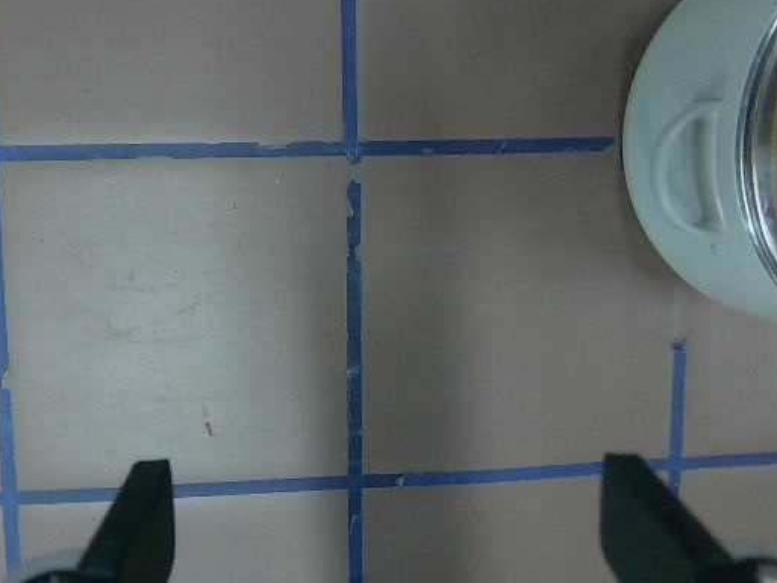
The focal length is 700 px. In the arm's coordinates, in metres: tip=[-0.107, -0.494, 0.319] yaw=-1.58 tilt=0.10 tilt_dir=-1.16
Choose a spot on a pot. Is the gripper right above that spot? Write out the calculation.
Pot: pixel (686, 205)
Going straight down, the gripper lands at: (307, 273)
Gap right in the picture ≈ 0.206 m
Gap up in the picture ≈ 0.046 m
Picture right, in the arm's axes = (cos(yaw), sin(yaw)) = (cos(-1.58), sin(-1.58)) = (-0.009, -1.000)
Picture up, in the arm's axes = (-sin(yaw), cos(yaw)) = (1.000, -0.009)
Move = gap right * picture right + gap up * picture up = 0.206 * (-0.009, -1.000) + 0.046 * (1.000, -0.009) = (0.044, -0.206) m
Goal = tip + move = (-0.107, -0.494) + (0.044, -0.206) = (-0.063, -0.700) m
Length of the move = sqrt(0.044^2 + (-0.206)^2) = 0.211 m
Lined up (within 0.02 m)? 0.211 >= 0.02, so no
